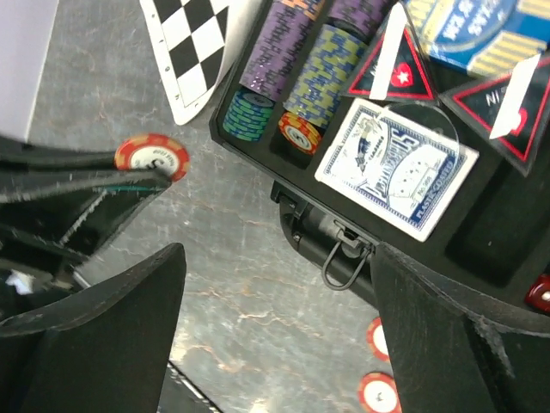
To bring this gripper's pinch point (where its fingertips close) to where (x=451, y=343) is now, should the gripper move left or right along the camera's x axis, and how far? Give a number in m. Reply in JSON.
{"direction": "right", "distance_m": 0.037}

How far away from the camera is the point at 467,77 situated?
0.751 ft

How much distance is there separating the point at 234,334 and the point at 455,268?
0.799 feet

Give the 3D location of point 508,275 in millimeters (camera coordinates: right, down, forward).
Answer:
(145, 43, 226)

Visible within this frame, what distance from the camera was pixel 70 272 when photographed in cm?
23.6

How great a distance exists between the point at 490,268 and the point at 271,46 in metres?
0.224

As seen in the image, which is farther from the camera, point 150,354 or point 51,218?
point 51,218

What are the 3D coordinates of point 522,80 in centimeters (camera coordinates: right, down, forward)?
(13.8, -7.0, 20.3)

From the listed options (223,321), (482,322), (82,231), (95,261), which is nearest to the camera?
(482,322)

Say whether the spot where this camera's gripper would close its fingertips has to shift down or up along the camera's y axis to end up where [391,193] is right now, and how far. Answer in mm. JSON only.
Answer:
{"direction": "up", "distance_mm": 26}

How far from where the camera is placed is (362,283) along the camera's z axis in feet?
0.977

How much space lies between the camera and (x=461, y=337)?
0.074 m

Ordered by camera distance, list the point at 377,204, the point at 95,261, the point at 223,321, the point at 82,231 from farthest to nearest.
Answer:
the point at 95,261
the point at 223,321
the point at 377,204
the point at 82,231

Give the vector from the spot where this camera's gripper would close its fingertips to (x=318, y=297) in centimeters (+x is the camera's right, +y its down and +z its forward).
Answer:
(3.9, 6.7, 19.4)

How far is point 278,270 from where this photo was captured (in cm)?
36.5

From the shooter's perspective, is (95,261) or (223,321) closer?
(223,321)

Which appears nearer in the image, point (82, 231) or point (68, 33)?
point (82, 231)

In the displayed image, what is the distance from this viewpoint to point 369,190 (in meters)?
0.257

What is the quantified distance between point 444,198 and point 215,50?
29.0 centimetres

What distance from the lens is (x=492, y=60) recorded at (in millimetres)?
216

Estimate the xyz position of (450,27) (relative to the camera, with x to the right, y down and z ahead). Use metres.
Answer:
(0.108, -0.110, 0.224)

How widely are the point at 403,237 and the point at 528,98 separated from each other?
10.8 cm

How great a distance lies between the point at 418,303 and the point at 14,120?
72.9 cm

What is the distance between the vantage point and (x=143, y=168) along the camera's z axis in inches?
8.45

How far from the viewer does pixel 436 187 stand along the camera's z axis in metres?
0.231

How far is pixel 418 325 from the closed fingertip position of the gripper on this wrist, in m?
0.066

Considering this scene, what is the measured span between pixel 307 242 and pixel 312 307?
6.8 cm
